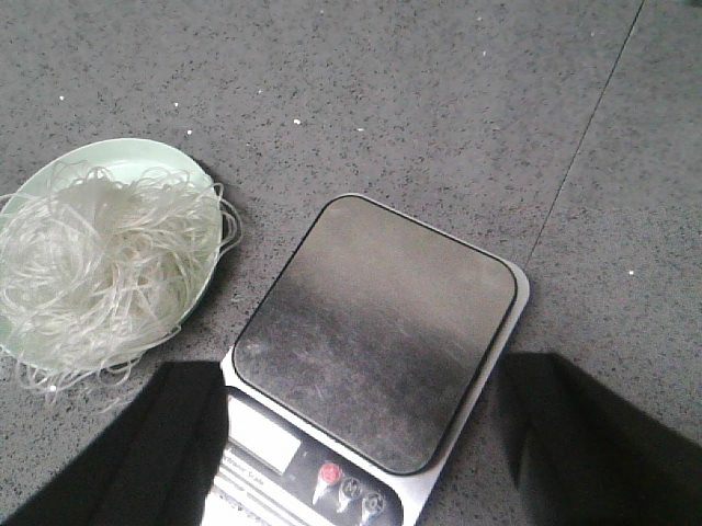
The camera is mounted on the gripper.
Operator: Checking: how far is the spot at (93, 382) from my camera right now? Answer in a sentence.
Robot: The spot at (93, 382) is at a depth of 375 millimetres.
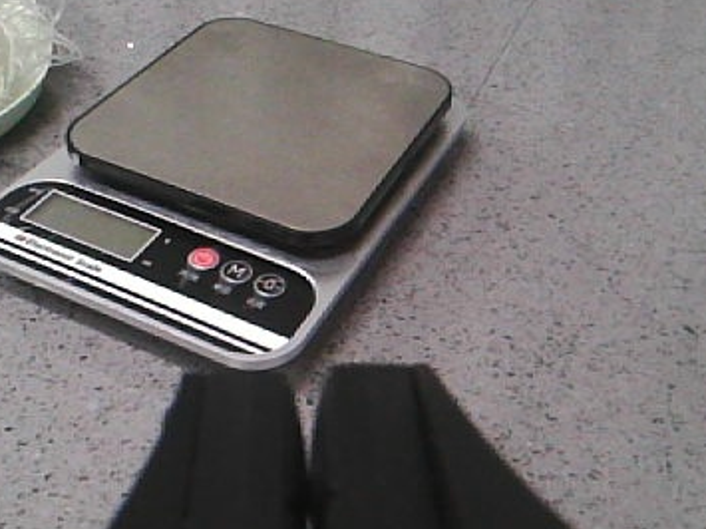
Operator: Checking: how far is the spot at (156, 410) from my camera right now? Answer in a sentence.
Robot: The spot at (156, 410) is at a depth of 349 millimetres.
